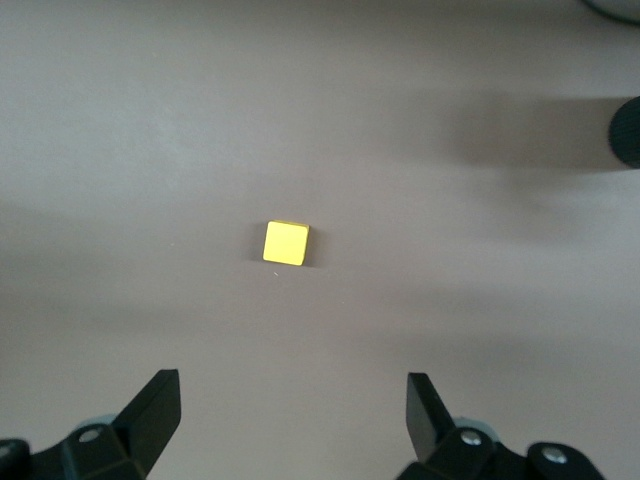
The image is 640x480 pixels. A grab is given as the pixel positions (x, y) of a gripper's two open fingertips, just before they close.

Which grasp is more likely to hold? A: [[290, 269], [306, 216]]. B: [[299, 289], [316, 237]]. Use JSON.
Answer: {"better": "A", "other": "slips"}

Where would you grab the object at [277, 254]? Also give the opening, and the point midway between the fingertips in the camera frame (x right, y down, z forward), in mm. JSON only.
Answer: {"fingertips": [[261, 237], [314, 245]], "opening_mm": 71, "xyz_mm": [-46, -1, 515]}

